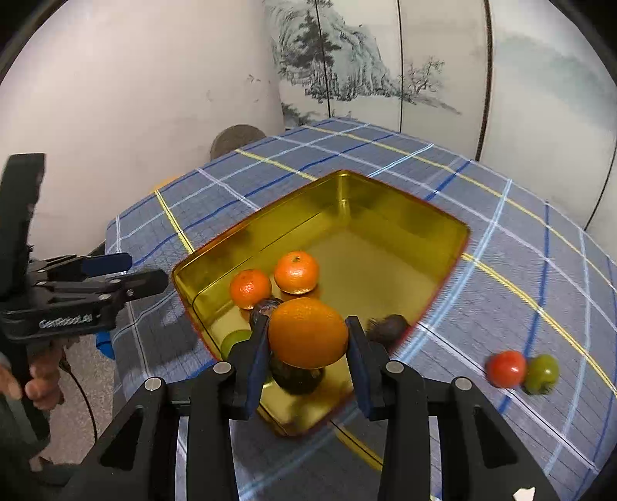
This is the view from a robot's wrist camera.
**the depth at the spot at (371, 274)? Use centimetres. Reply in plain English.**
The spot at (371, 274) is at a depth of 22.5cm.

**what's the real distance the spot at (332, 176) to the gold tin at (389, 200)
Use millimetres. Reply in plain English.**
The segment joining the spot at (332, 176) and the gold tin at (389, 200) has a length of 75mm.

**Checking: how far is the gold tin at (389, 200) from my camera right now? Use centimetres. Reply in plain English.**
In this image, the depth of the gold tin at (389, 200) is roughly 25.3cm.

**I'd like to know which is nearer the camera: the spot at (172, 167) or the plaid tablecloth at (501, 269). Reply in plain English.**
Out of the spot at (172, 167) and the plaid tablecloth at (501, 269), closest to the camera is the plaid tablecloth at (501, 269).

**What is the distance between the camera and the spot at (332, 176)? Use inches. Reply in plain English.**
Relative to the camera, the spot at (332, 176) sits at a depth of 10.8in.

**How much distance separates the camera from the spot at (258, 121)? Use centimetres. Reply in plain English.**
The z-distance from the camera to the spot at (258, 121) is 153.6cm.

